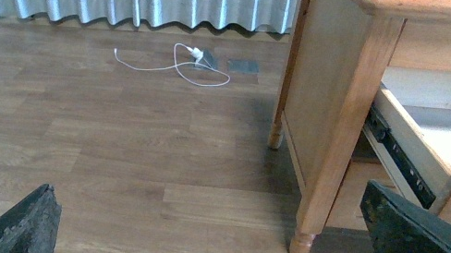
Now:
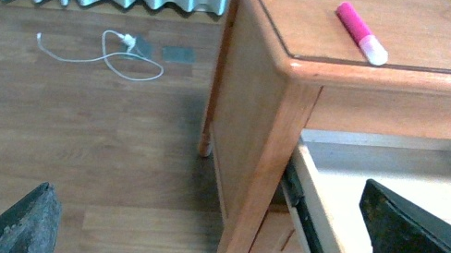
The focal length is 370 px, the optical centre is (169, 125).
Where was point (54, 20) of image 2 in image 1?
[127, 39]
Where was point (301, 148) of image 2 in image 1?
[384, 90]
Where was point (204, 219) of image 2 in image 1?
[278, 200]
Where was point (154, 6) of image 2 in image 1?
[219, 26]
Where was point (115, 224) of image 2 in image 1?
[193, 200]
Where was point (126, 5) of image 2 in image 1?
[192, 25]
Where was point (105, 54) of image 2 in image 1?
[176, 63]
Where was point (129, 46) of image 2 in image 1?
[197, 58]
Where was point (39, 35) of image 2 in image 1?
[115, 50]
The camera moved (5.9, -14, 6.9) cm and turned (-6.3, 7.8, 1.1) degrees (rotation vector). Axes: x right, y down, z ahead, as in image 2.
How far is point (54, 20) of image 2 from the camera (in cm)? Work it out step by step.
In image 1: (127, 39)
Lens distortion: small
With the camera's turn undone = (127, 39) rotated by (6.3, -7.8, -1.1) degrees = (70, -7)
Parallax in y = -7 - 20 = -27 px
Pixels from centre = -7 - 125 = -132 px
Depth = (focal length * move down - pixels from centre * move ahead) / parallax = (370 * (-14) - (-132) * 6.9) / (-27) = (-5180 - (-910.8)) / (-27) = -4269.2 / (-27) = 158.1 cm
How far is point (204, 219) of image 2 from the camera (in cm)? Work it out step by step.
In image 1: (278, 200)
Lens distortion: small
With the camera's turn undone = (278, 200) rotated by (6.3, -7.8, -1.1) degrees = (225, 155)
Parallax in y = 155 - 219 = -64 px
Pixels from centre = 155 - 125 = 30 px
Depth = (focal length * move down - pixels from centre * move ahead) / parallax = (370 * (-14) - 30 * 6.9) / (-64) = (-5180 - 207) / (-64) = -5387 / (-64) = 84.2 cm
